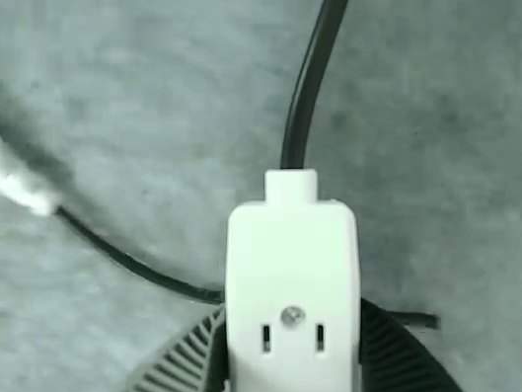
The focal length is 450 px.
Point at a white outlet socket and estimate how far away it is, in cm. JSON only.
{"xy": [291, 257], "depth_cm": 10.3}
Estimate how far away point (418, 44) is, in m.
0.13
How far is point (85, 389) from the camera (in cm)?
17.1
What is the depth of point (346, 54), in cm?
12.7
